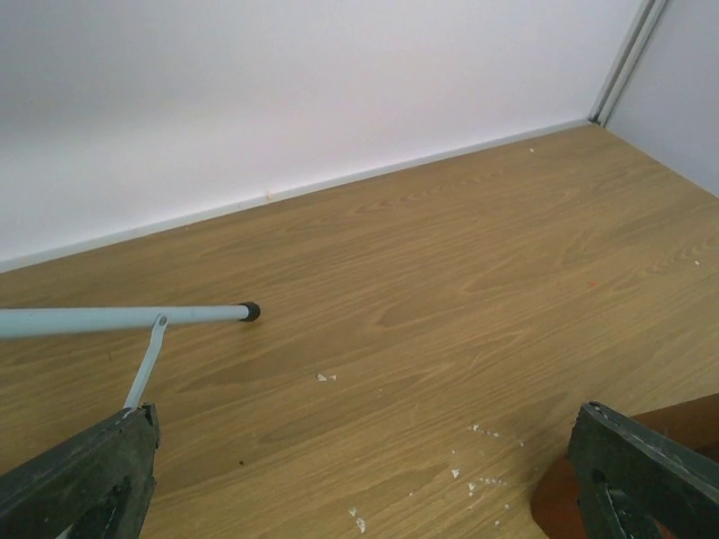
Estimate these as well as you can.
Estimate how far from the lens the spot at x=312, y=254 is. 50.7 cm.
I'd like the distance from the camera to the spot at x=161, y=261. 48.6 cm.
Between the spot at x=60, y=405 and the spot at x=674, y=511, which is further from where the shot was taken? The spot at x=60, y=405.
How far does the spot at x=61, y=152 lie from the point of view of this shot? 44.0 cm.
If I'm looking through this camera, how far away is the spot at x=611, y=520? 7.9 cm.
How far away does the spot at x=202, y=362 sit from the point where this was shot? 40.4 cm.
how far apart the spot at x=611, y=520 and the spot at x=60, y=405 41.8 cm.
